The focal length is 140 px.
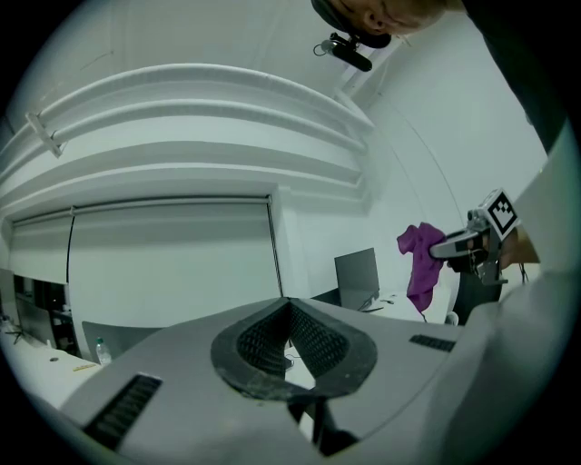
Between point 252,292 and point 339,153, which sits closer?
point 252,292

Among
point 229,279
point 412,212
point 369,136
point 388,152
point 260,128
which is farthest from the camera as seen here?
point 369,136

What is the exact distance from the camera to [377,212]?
1.315m

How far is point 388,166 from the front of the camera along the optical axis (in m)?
1.192

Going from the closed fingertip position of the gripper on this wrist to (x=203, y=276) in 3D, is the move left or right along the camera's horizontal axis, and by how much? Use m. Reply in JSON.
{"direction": "left", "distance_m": 0.559}

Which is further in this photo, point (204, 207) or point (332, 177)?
point (332, 177)

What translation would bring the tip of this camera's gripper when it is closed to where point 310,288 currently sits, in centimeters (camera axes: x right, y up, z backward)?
(13.1, -32.6, -74.4)

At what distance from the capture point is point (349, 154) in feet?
4.661

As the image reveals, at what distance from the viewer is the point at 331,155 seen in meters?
1.218

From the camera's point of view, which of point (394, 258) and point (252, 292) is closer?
point (252, 292)

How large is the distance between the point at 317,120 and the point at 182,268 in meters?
2.034

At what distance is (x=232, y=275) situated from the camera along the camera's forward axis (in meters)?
0.852

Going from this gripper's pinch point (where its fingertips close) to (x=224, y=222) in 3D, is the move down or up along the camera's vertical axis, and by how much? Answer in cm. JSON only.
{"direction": "up", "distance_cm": 11.0}

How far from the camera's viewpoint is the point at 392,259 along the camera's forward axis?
117.8 cm

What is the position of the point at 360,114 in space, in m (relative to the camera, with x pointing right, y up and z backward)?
(0.595, 0.973, -0.863)

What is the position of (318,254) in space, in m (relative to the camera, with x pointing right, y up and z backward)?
(0.203, -0.172, -0.958)

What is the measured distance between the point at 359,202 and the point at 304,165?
742 millimetres

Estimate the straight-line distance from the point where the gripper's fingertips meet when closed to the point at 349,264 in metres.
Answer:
0.723

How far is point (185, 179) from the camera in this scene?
692mm

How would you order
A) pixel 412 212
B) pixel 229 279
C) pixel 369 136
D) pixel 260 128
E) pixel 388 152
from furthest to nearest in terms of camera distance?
pixel 369 136
pixel 388 152
pixel 412 212
pixel 260 128
pixel 229 279

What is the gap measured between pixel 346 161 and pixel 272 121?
3.155 ft

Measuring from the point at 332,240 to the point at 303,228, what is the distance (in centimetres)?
27.6

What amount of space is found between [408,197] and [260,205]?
1377mm

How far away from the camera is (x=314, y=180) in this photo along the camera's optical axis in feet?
3.830

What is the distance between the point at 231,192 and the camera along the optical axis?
94.2 cm

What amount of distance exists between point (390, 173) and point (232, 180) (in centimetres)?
149.4

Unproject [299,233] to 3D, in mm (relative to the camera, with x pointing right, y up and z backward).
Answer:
(63, -20, -914)
